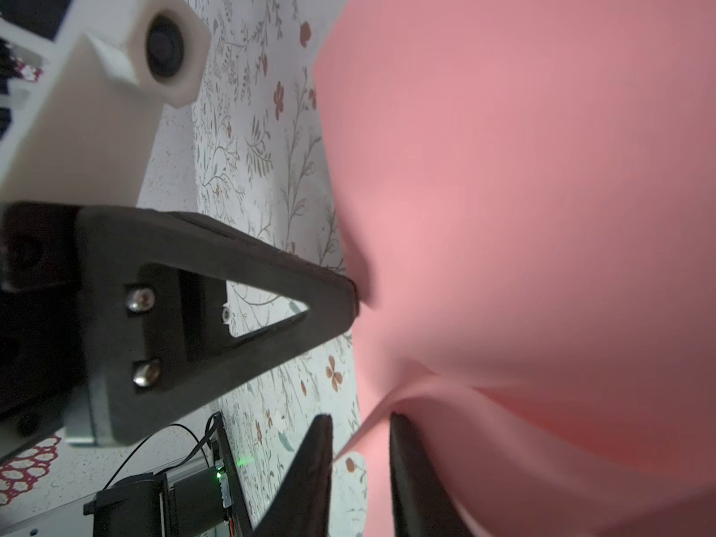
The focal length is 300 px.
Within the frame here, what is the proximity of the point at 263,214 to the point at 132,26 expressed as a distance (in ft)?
0.383

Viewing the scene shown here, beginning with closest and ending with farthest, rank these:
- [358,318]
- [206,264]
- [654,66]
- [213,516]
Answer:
1. [654,66]
2. [206,264]
3. [358,318]
4. [213,516]

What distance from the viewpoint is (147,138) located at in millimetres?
115

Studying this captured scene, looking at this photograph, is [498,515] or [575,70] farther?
[498,515]

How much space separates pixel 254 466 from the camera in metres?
0.295

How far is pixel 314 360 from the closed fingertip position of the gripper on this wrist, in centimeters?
6.1

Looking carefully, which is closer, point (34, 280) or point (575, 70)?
point (575, 70)

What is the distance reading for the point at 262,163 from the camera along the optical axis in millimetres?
195

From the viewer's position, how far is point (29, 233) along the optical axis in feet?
0.236

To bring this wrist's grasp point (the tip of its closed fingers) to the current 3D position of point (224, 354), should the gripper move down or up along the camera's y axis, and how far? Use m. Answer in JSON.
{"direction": "up", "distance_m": 0.023}

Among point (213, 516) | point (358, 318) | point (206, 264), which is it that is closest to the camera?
point (206, 264)

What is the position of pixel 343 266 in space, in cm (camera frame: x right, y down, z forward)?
(-0.6, -0.1, 12.0)

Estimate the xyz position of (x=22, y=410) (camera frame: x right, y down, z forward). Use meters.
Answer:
(-0.087, 0.035, 0.080)

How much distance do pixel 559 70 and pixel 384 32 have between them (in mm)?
48

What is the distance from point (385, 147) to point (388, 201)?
0.56 inches

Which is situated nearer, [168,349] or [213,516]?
[168,349]

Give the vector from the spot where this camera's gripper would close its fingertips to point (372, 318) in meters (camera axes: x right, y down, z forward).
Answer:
(0.004, -0.032, 0.010)

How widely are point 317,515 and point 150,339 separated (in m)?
0.065

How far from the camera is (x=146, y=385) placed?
9.0cm

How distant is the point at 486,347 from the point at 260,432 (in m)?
0.257

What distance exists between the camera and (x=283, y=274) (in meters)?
0.095

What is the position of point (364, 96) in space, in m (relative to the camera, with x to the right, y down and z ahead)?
(0.002, -0.049, 0.090)

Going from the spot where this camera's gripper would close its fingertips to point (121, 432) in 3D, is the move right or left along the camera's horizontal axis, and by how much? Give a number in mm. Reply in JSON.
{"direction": "left", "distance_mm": 67}

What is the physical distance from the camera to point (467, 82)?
61 mm

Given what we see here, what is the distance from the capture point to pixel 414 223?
8.0 cm

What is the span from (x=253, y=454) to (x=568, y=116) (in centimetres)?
34.6

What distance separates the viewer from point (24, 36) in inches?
3.23
